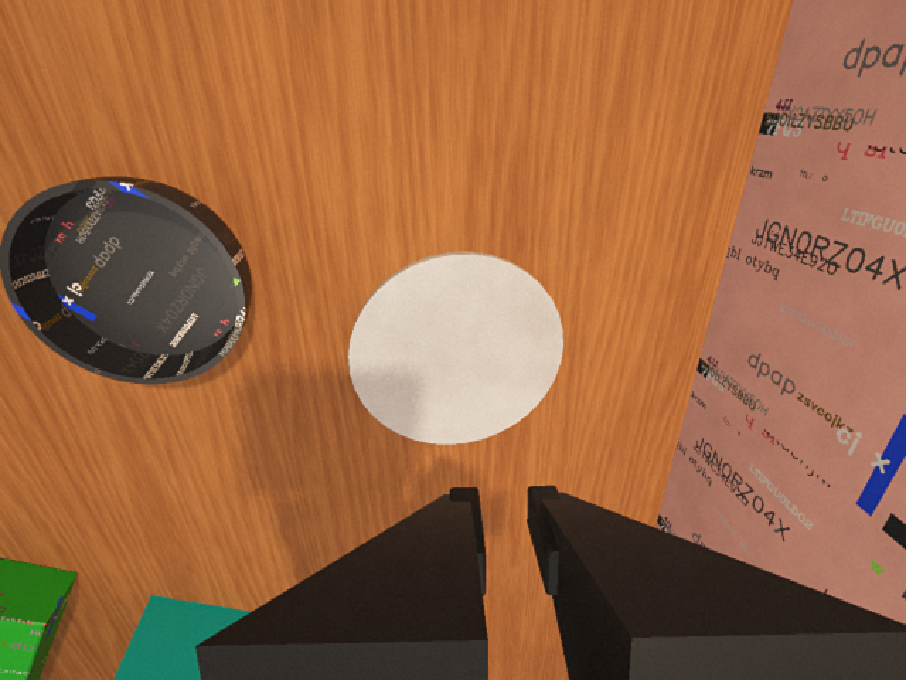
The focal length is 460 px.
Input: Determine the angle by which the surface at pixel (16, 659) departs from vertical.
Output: Roughly 90 degrees
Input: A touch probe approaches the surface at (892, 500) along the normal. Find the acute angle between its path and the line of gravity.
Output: Roughly 90 degrees
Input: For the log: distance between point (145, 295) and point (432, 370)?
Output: Roughly 11 cm
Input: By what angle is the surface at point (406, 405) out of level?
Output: Roughly 0 degrees
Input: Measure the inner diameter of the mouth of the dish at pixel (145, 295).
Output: Roughly 7 cm
